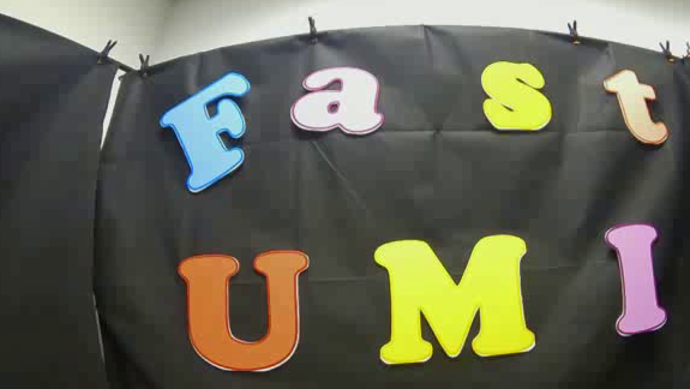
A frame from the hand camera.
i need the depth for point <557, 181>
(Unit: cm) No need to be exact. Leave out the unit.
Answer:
76
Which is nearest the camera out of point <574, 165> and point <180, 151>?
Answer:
point <574, 165>
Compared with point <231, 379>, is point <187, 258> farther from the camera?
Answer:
yes
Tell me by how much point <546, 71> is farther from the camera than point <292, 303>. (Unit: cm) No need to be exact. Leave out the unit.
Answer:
15
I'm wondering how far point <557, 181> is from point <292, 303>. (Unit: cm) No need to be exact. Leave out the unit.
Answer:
64
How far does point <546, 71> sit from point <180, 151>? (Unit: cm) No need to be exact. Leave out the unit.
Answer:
94
